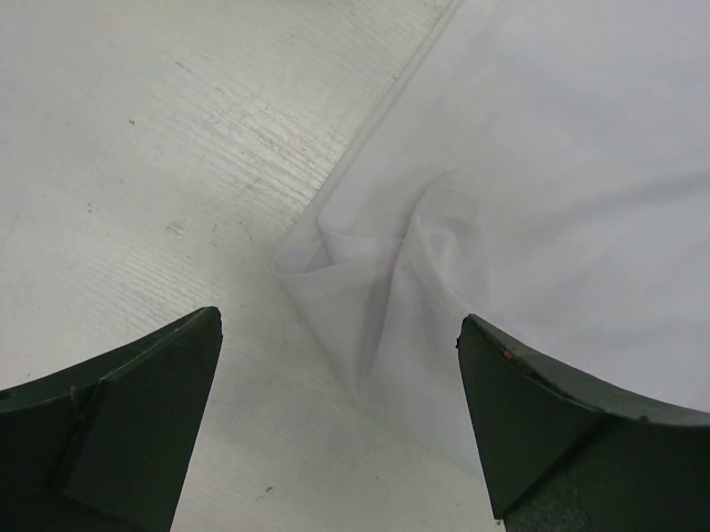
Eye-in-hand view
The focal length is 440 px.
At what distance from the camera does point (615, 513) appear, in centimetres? 6.3 centimetres
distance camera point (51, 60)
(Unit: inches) 8.0 inches
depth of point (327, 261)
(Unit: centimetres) 23.2 centimetres
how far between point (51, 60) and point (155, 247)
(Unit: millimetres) 99 millimetres
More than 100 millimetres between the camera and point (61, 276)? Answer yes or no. Yes
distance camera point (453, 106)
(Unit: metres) 0.232 metres
